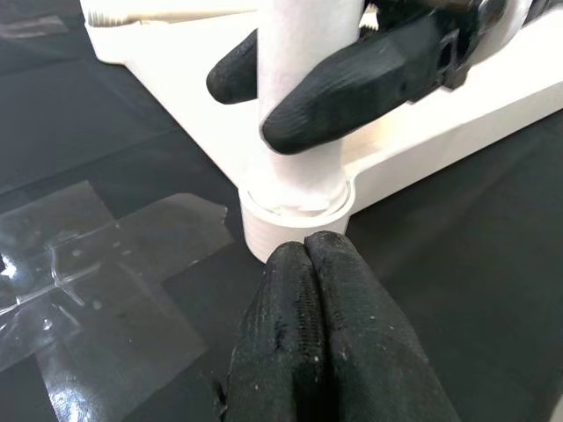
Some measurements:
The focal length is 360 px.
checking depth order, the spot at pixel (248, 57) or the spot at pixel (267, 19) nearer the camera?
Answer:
the spot at pixel (267, 19)
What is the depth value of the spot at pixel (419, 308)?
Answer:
6.0 in
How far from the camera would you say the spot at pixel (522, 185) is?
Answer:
8.5 in
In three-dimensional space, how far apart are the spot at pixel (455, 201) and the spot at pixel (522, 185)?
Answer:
2.0 in
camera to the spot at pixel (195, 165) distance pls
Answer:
8.6 in
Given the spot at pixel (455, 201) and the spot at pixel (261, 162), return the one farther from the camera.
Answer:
the spot at pixel (455, 201)
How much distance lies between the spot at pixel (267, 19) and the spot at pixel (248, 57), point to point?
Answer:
1.7 in
